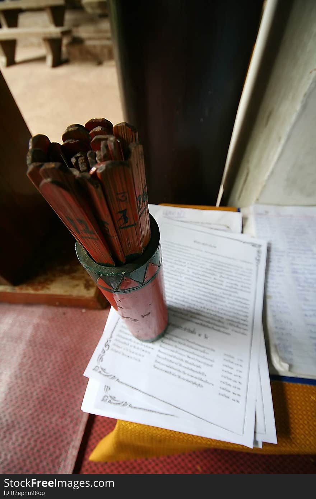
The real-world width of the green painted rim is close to 7 cm.
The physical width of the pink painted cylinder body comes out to 6 cm.
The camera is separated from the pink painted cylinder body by 27 cm.
